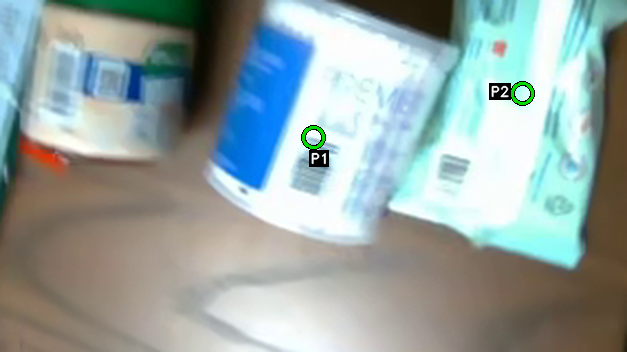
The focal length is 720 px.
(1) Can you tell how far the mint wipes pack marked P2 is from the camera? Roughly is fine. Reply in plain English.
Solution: The mint wipes pack marked P2 has a depth from the camera of 11 inches.
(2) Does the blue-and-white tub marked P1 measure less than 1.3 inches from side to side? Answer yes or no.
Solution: no
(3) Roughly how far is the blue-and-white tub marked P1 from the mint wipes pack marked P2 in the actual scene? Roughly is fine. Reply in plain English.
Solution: The 3D distance between the blue-and-white tub marked P1 and the mint wipes pack marked P2 comes to 3 inches.
